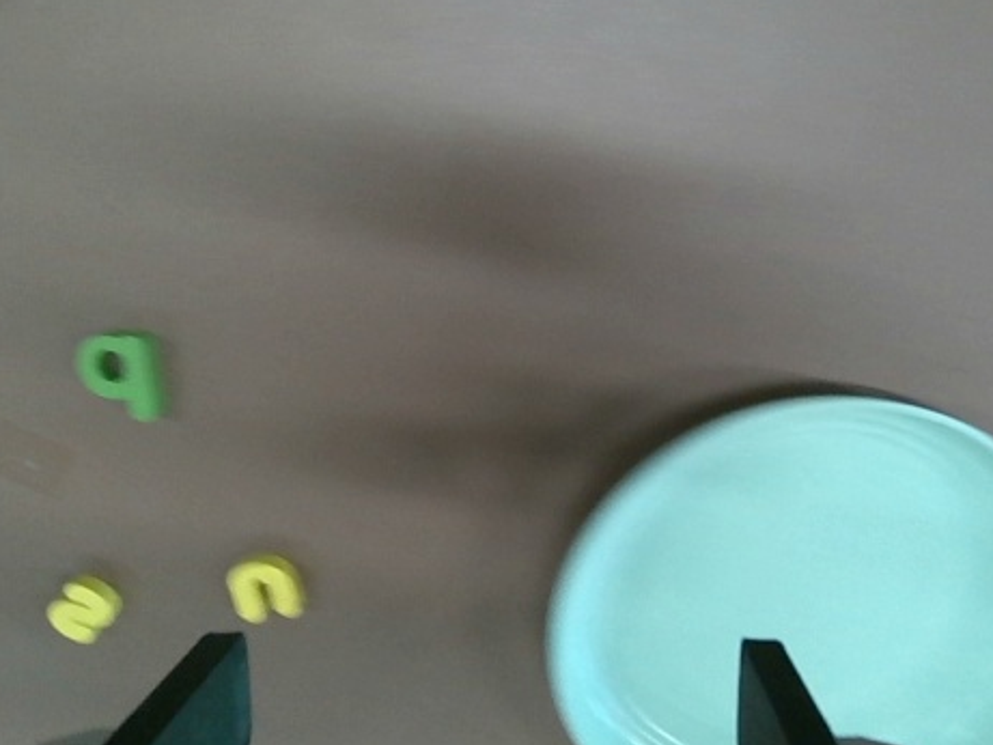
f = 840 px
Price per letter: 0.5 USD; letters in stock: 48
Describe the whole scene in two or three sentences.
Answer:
A grey-brown surface holds a round, pale turquoise plate at the lower right and three small letter-shaped pieces on the left, one green and two yellow. The dark tips of a gripper reach in from the bottom edge, and soft shadows fall across the surface.
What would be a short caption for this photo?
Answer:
Toy letters and a turquoise plate
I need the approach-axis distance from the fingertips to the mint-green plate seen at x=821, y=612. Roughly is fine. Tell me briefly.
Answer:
Close to 157 millimetres.
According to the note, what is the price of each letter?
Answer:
Each letter costs 0.5 USD.
